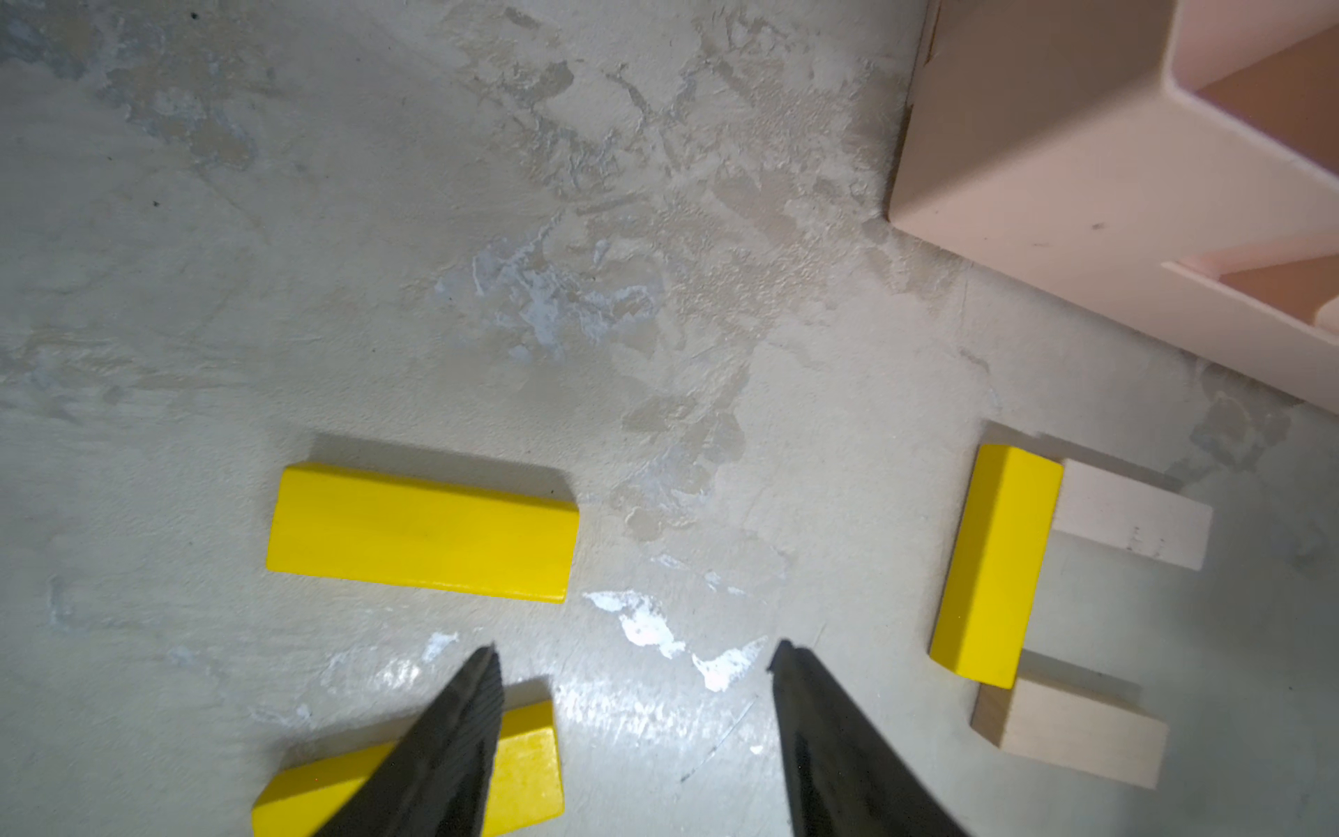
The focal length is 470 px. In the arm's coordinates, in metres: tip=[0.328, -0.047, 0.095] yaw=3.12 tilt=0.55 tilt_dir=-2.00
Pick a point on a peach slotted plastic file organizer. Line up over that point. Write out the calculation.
Peach slotted plastic file organizer: pixel (1052, 165)
Going straight down, the gripper lands at: (604, 560)
Error right in the image: about 0.123 m
Error up in the image: about 0.117 m
Image right, in the arm's axes = (cos(yaw), sin(yaw)) = (cos(3.12), sin(3.12)) = (-1.000, 0.022)
Image up, in the arm's axes = (-sin(yaw), cos(yaw)) = (-0.022, -1.000)
Move = error right * image right + error up * image up = 0.123 * (-1.000, 0.022) + 0.117 * (-0.022, -1.000) = (-0.126, -0.114) m
Target = tip + move = (0.328, -0.047) + (-0.126, -0.114) = (0.202, -0.161) m
Distance to move = sqrt((-0.126)^2 + (-0.114)^2) = 0.170 m
Already lined up (within 0.02 m)? 0.170 >= 0.02, so no
